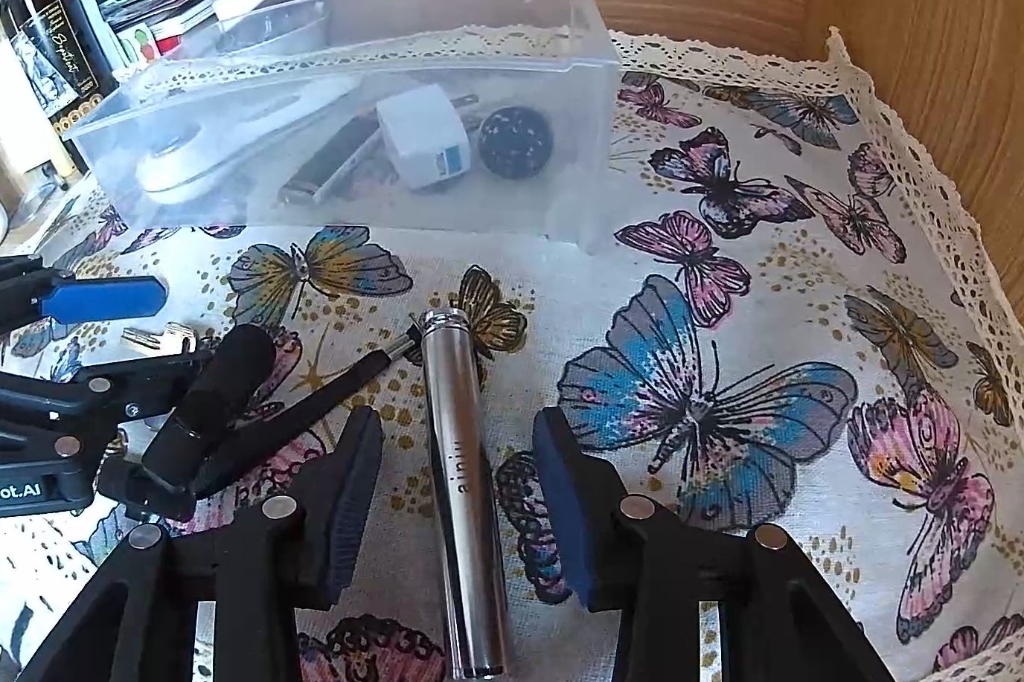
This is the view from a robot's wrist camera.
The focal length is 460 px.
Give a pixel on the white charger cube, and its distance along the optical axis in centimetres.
(426,137), 14.4 centimeters
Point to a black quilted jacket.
I don't see any black quilted jacket in this image.
